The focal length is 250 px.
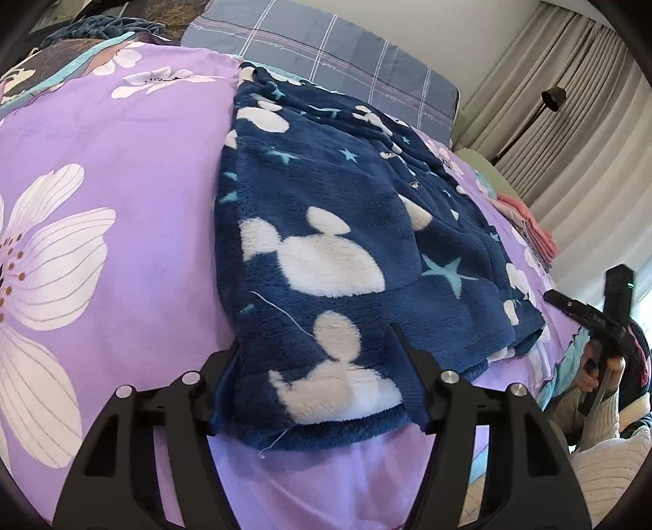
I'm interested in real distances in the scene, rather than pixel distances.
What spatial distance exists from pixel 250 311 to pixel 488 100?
80.65 inches

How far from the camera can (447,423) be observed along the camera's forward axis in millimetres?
52

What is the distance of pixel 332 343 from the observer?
102 millimetres

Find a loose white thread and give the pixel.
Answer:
(289, 316)

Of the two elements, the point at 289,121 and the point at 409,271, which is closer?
the point at 409,271

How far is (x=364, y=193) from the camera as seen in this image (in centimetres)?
18.3

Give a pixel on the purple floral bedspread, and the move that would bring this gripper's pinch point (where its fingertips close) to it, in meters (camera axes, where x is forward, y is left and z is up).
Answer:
[122, 228], offset (-0.024, 0.113, 0.056)

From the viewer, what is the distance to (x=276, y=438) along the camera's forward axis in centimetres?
7.9

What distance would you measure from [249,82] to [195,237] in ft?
0.999

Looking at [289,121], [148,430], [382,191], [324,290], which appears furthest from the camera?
[289,121]

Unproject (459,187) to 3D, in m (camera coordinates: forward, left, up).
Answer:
(0.412, -0.260, 0.148)

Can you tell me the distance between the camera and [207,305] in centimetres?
10.7

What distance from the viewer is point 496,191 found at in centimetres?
100.0

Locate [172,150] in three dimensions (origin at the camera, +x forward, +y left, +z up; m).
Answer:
(0.164, 0.124, 0.095)

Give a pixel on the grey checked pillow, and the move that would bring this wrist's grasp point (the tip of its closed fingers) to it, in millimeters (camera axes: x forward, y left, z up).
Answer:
[326, 53], offset (688, -13, 976)

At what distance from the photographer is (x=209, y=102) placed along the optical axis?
0.253 metres

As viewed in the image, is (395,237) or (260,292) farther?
(395,237)

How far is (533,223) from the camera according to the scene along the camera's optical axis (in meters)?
0.525

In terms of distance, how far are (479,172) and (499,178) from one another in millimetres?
125

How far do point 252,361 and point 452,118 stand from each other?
5.397ft
